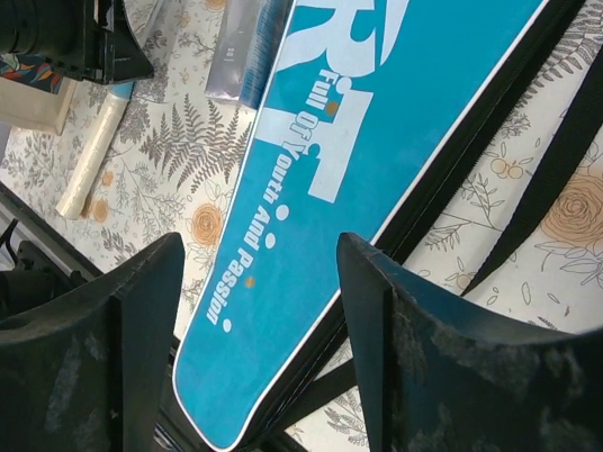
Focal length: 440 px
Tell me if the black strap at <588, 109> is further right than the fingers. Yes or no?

yes

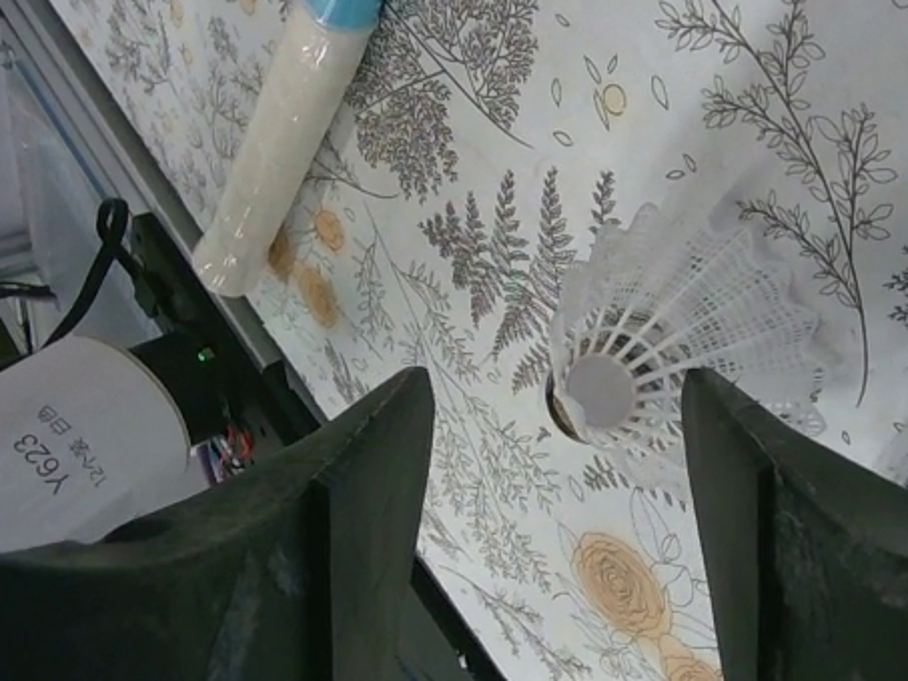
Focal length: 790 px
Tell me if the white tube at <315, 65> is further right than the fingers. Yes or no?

no

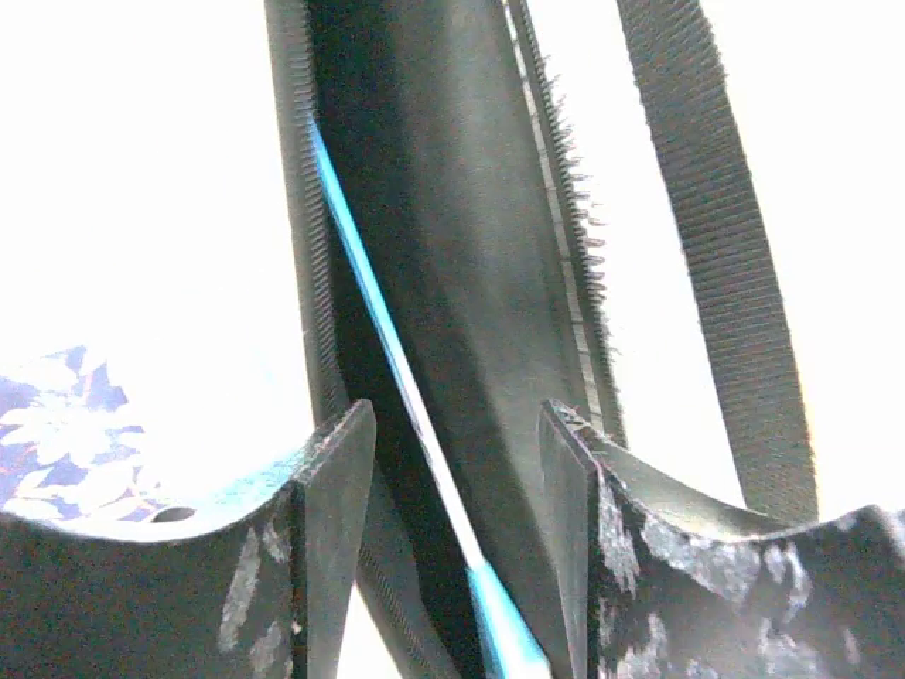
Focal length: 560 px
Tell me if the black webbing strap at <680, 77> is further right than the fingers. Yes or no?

yes

